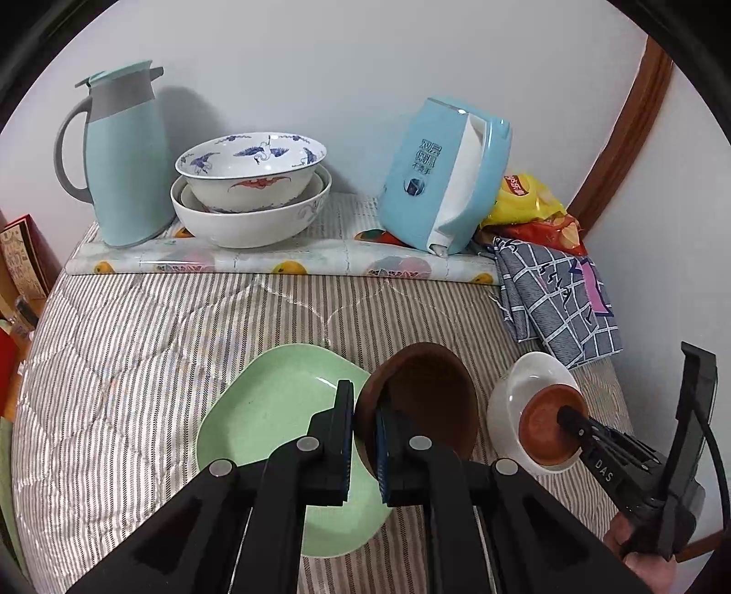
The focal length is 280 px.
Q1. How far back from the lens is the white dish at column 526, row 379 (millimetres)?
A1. around 244 mm

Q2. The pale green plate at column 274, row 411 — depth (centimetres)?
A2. around 20.1 cm

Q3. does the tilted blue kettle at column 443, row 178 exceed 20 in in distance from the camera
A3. no

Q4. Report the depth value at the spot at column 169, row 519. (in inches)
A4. around 1.6 in

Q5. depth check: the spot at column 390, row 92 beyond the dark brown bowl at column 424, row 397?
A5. yes

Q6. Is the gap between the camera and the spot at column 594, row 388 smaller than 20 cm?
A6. no

